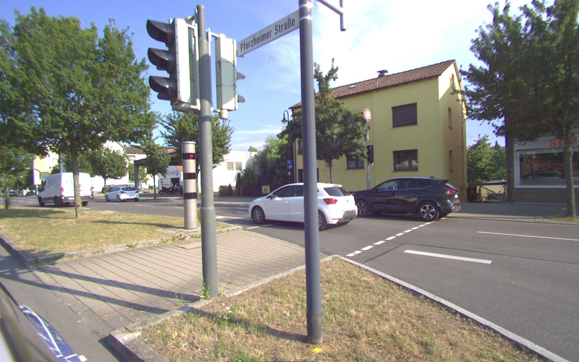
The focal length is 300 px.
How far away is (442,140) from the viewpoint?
700 inches

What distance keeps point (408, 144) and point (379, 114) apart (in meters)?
2.68

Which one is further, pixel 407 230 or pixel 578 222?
pixel 578 222

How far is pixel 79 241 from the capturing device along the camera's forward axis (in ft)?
24.3

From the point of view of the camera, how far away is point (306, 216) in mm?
9325

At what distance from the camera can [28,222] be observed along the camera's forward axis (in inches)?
468

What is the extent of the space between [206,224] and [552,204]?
15424 millimetres

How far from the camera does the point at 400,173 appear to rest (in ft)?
61.7

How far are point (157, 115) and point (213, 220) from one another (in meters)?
5.40

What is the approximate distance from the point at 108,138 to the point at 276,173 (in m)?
14.9

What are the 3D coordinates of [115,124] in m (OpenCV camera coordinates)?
(-6.50, -2.08, 11.55)

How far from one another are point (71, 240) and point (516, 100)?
1619 cm

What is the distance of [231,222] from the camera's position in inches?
450

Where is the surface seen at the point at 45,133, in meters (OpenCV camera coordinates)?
(-8.02, -1.51, 10.06)

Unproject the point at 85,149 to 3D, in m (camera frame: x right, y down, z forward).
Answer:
(-7.94, -1.19, 11.97)

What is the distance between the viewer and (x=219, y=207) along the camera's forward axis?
19.7m

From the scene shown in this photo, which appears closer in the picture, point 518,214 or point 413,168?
point 518,214

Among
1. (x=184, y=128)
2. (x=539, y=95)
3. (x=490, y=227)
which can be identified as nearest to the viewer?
(x=490, y=227)

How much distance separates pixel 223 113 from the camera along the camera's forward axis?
3797mm

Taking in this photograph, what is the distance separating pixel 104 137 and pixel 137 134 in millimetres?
1264

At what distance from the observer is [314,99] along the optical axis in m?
2.56

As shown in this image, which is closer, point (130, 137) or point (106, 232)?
point (106, 232)

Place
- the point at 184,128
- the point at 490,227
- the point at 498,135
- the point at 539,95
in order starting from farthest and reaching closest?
1. the point at 184,128
2. the point at 498,135
3. the point at 539,95
4. the point at 490,227
